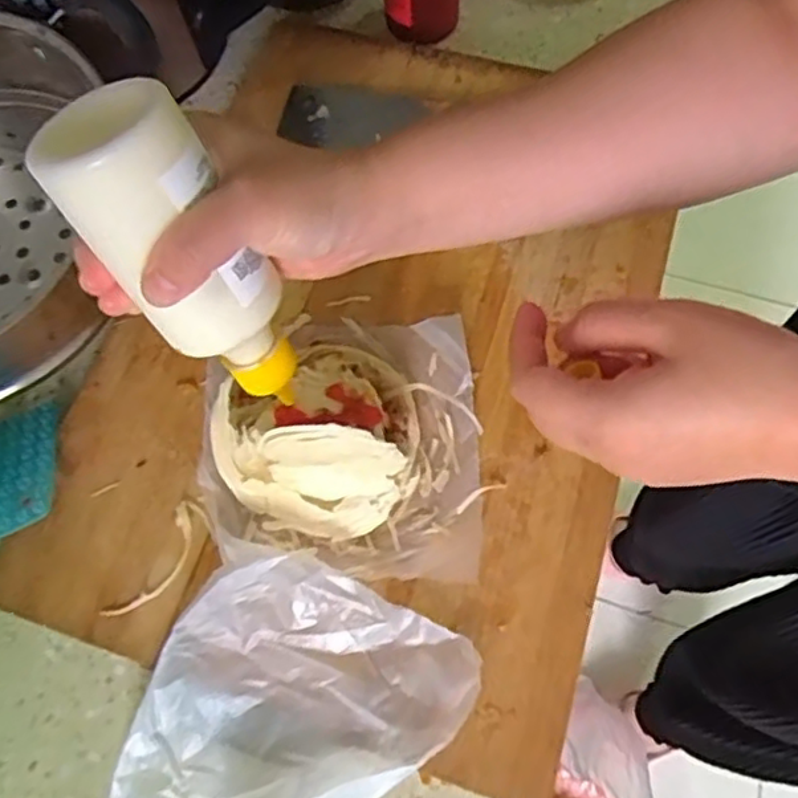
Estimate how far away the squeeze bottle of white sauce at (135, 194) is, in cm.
33.0
